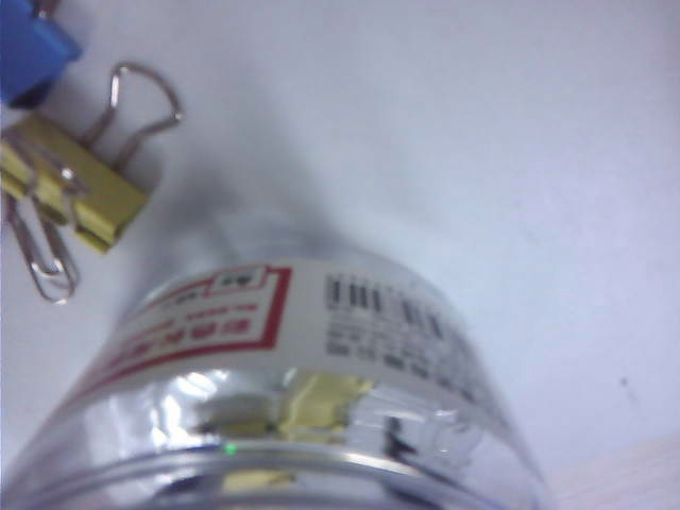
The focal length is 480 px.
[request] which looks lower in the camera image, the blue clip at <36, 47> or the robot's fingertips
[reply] the robot's fingertips
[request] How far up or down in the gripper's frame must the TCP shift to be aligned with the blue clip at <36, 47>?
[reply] up: 7.1 cm
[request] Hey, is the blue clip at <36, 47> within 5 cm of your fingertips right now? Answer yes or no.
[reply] no
